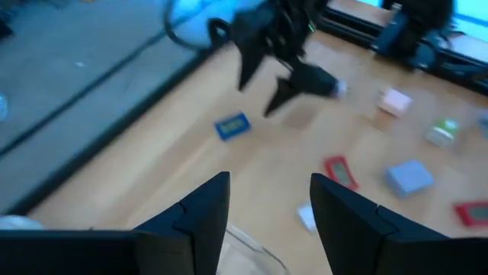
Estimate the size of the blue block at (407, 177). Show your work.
Physical size ≈ 6.2 cm
Endpoints: (389, 185), (426, 170)
Apparent size = √((426 - 389)² + (185 - 170)²) = 40 px
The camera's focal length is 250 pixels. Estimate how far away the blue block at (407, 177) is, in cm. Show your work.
Distance from the camera = focal length · physical size / apparent size = 250 · 6.2 / 40 = 38.8 cm
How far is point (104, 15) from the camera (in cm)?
220.2
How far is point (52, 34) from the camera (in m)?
2.090
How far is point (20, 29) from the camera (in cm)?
213.8
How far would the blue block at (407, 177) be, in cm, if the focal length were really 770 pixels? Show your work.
Distance from the camera = focal length · physical size / apparent size = 770 · 6.2 / 40 = 119.3 cm
